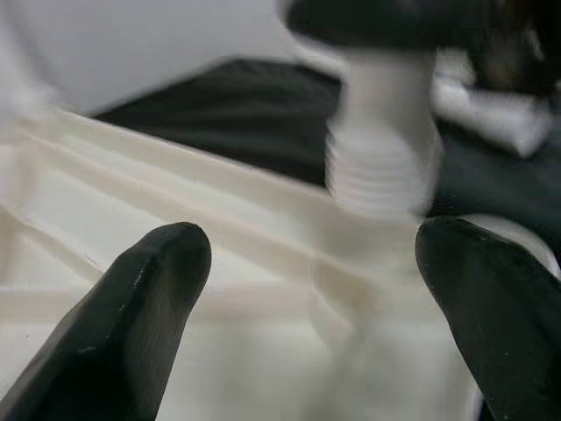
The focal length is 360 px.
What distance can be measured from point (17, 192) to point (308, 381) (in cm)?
28.2

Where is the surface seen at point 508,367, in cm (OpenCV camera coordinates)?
(4.2, 2.9, 6.6)

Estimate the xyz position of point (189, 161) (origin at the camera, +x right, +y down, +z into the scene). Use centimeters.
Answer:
(-7.2, -3.7, 27.3)

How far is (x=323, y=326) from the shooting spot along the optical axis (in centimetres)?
17.3

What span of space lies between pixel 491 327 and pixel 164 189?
0.794 ft

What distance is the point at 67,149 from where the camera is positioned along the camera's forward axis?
1.067 ft

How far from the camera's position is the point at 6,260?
22.9 cm

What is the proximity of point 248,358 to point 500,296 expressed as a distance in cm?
12.6

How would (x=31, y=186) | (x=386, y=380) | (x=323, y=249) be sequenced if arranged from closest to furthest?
1. (x=386, y=380)
2. (x=323, y=249)
3. (x=31, y=186)

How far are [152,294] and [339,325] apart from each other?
124mm

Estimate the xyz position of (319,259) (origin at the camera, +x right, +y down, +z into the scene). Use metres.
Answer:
(0.020, 0.028, 0.202)

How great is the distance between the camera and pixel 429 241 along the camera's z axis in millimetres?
95

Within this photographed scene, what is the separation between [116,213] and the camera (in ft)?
0.861

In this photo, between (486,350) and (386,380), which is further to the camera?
(386,380)

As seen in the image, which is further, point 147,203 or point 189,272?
point 147,203

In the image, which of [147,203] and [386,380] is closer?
[386,380]

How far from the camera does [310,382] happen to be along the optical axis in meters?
0.153

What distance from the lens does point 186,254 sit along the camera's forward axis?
0.285ft

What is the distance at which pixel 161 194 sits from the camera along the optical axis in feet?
0.877

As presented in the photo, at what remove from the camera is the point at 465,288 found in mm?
79

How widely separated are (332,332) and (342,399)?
0.103 ft

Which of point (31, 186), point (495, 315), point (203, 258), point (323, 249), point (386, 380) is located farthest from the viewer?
point (31, 186)

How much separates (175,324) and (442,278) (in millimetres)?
66
